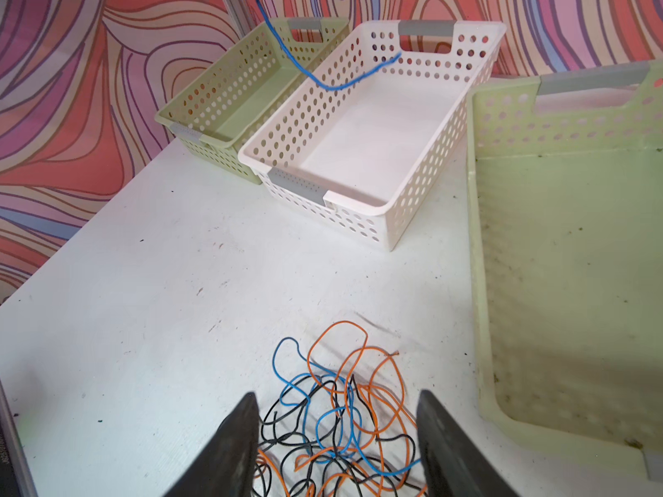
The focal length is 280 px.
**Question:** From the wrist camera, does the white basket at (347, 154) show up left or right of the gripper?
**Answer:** right

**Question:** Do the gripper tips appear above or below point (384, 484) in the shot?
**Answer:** above

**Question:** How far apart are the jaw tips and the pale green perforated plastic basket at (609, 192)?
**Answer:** 34.5 cm

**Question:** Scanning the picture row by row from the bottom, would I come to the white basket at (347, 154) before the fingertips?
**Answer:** no

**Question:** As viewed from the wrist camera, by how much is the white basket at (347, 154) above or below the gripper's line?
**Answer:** up by 1.8 cm

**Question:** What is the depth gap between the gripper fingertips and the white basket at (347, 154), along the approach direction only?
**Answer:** 35.7 cm

